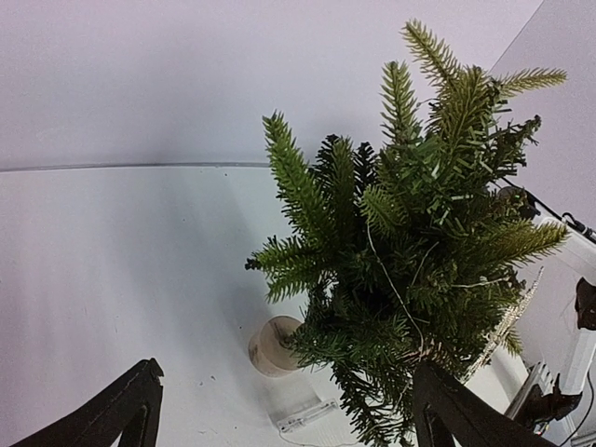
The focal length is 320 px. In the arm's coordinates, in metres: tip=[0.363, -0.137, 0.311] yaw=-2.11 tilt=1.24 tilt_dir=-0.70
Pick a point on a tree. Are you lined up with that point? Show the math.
Tree: at (404, 250)
Going straight down, the gripper lands at: (175, 430)
Error right in the image ≈ 0.060 m
Error up in the image ≈ 0.069 m
Image right, in the arm's axes = (cos(yaw), sin(yaw)) = (cos(-2.11), sin(-2.11)) = (-0.513, -0.858)
Image up, in the arm's axes = (-sin(yaw), cos(yaw)) = (0.858, -0.513)
Move = error right * image right + error up * image up = 0.060 * (-0.513, -0.858) + 0.069 * (0.858, -0.513) = (0.028, -0.087) m
Target = tip + move = (0.363, -0.137) + (0.028, -0.087) = (0.391, -0.224) m
Length of the move = sqrt(0.028^2 + (-0.087)^2) = 0.091 m
Lined up (within 0.02 m)? 0.091 >= 0.02, so no
